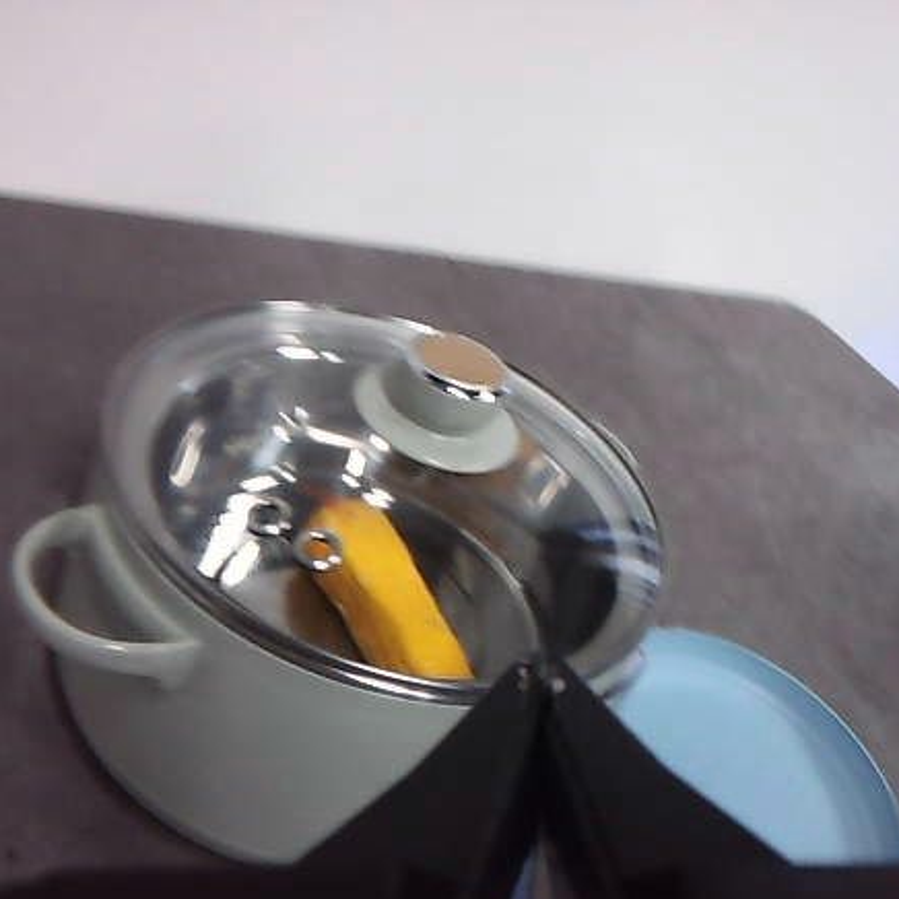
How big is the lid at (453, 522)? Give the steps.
Actual size ≈ 22.9 cm
Edges: (104, 420), (658, 583)
Apparent size = sqrt((658 - 104)^2 + (583 - 420)^2) = 577 px
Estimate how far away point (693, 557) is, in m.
0.677
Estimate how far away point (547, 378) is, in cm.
79.8
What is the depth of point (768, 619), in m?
0.654
